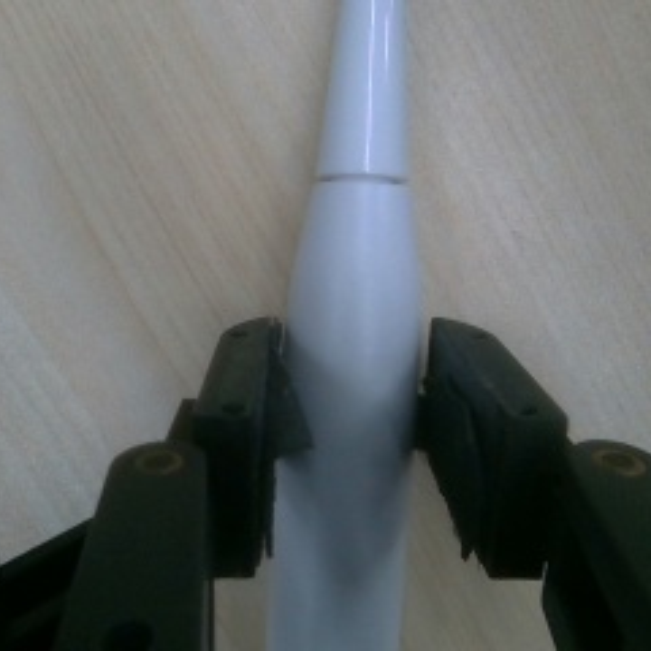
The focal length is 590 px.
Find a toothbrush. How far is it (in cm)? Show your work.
Location: (351, 310)
Opposite edges: (289, 322), (419, 330)
Size in pixels = √((419 − 289)² + (330 − 322)²) = 130 px
Actual size ≈ 2.0 cm
Depth = focal length × actual size / size in pixels = 590 × 2.0 / 130 = 9.1 cm
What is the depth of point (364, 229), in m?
0.085
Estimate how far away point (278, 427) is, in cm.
8.4
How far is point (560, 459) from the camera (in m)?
0.070
